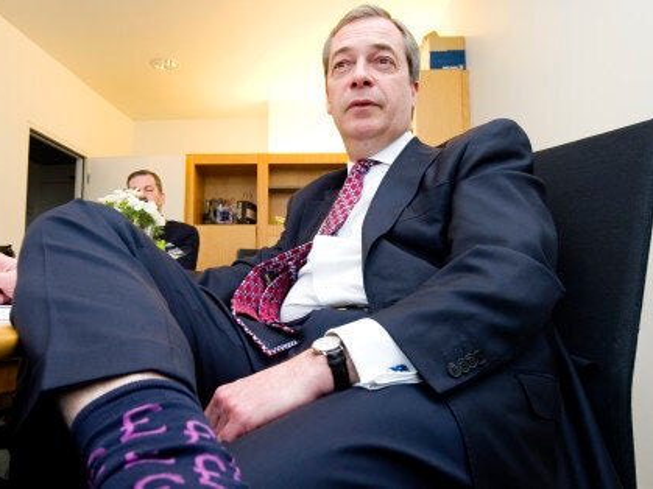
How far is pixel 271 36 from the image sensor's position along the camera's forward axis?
171 inches

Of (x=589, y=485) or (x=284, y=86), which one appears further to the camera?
(x=284, y=86)

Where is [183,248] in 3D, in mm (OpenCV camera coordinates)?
(-1052, 28, 3694)

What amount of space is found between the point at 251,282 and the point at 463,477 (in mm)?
650

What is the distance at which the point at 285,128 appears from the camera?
222 inches

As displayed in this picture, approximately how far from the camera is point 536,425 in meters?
0.64

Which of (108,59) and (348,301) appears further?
(108,59)

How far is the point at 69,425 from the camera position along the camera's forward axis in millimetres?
486

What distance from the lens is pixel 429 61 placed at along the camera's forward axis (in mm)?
3277

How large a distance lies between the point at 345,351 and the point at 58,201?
648 centimetres

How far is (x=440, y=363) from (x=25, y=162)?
4689 millimetres

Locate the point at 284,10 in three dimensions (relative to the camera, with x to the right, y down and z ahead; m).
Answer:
(-0.33, -1.83, 3.94)

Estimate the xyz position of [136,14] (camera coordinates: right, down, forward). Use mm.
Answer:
(-1516, -1831, 4010)

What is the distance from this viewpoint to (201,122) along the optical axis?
6.32 meters

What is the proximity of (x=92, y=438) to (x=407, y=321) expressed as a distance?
399 mm

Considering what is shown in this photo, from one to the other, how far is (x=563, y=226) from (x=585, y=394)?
31cm

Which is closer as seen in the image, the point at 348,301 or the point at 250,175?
the point at 348,301

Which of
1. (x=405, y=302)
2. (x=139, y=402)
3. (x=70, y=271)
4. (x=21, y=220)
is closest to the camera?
(x=139, y=402)

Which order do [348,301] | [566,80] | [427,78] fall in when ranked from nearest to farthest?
[348,301], [566,80], [427,78]

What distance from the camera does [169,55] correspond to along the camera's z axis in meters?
4.68

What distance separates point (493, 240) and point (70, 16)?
4.39 m

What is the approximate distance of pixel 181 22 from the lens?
13.5ft

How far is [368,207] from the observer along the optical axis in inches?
40.8
